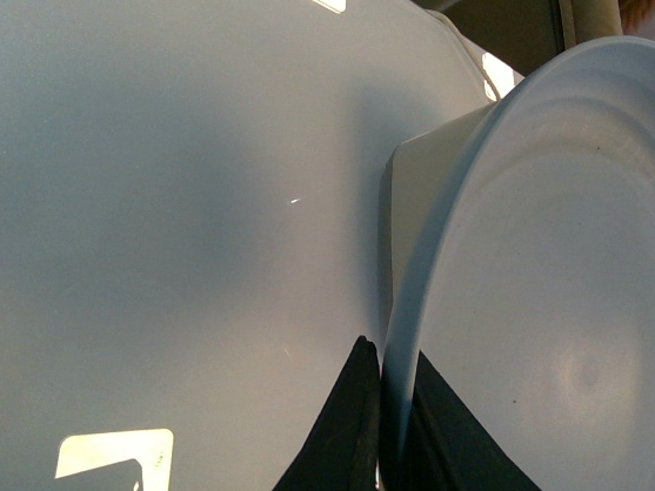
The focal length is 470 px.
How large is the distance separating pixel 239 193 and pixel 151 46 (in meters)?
0.132

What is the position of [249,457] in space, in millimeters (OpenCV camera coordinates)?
(-59, 161, 353)

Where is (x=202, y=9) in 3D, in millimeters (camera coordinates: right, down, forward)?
(-107, -202, 405)

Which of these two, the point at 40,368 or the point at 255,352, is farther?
the point at 255,352

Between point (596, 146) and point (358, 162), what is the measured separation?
33.5 cm

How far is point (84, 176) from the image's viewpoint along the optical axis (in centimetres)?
32.2

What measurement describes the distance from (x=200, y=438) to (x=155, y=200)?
176 mm

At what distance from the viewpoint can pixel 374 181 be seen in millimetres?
485

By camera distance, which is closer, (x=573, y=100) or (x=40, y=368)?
(x=573, y=100)

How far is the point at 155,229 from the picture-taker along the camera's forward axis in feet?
1.133

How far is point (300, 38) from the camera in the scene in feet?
1.531

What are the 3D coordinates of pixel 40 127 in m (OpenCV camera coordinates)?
(-0.187, -0.077, 0.311)

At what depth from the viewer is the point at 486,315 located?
0.411ft

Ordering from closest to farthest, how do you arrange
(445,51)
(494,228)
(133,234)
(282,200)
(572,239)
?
1. (494,228)
2. (572,239)
3. (133,234)
4. (282,200)
5. (445,51)

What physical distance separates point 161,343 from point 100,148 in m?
0.143

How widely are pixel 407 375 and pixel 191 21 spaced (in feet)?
1.312

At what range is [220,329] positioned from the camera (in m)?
0.360

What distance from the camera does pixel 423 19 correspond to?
1.944ft

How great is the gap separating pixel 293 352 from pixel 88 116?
9.28 inches

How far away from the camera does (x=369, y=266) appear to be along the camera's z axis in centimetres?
46.2

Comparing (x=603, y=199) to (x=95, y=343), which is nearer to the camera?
(x=603, y=199)

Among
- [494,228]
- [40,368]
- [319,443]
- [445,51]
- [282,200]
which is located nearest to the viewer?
[319,443]

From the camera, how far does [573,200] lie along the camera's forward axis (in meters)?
0.150
